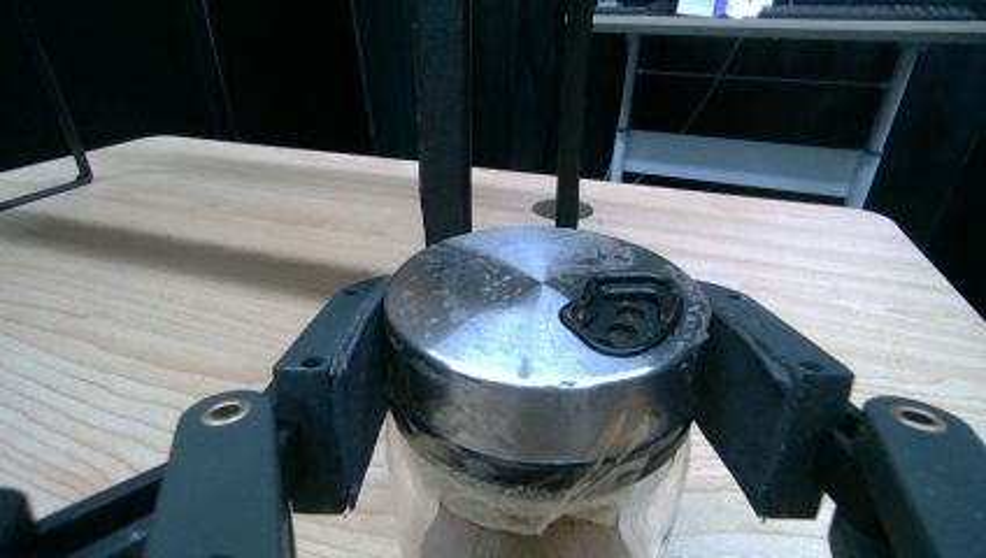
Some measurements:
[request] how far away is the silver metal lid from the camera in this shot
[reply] about 0.057 m
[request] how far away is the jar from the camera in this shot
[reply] about 0.068 m
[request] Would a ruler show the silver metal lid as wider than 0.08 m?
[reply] no
